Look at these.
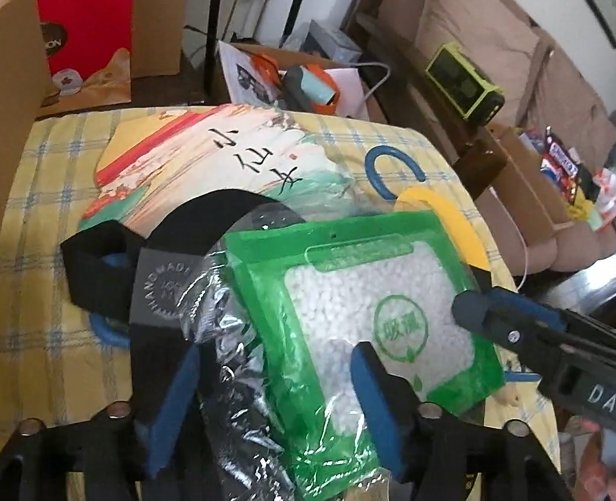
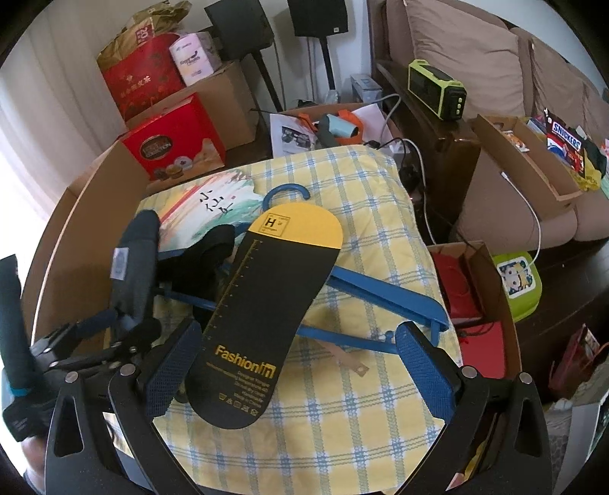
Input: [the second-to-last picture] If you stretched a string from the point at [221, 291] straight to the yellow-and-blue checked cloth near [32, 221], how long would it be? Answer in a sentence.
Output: It's about 13.8 centimetres.
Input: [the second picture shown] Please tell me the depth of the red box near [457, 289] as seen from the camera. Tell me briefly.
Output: Approximately 40.0 centimetres.
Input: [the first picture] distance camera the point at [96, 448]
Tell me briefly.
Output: Estimated at 5.0 centimetres.
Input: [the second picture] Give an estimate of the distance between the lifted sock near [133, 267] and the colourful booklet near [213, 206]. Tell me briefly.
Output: Estimated: 14.4 centimetres.
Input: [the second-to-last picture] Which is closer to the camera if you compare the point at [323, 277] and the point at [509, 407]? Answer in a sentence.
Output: The point at [323, 277] is the nearer one.
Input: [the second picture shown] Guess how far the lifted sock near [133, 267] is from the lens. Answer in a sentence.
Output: It's roughly 17.4 centimetres from the lens.
